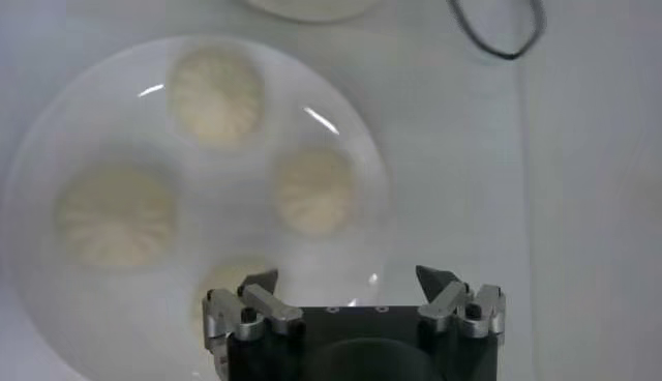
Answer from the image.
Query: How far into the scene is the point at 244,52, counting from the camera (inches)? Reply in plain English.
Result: The depth of the point at 244,52 is 12.2 inches.
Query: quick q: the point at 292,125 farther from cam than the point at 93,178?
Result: Yes
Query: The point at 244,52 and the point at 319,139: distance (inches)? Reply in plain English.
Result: Measured point to point, the point at 244,52 and the point at 319,139 are 4.2 inches apart.
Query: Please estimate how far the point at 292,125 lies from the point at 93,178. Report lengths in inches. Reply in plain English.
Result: The point at 292,125 and the point at 93,178 sit about 6.9 inches from each other.
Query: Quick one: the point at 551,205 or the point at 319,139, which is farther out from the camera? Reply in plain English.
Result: Of the point at 319,139 and the point at 551,205, the camera is farther from the point at 551,205.
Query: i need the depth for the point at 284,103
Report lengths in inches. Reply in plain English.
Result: The distance from the camera to the point at 284,103 is 13.1 inches.
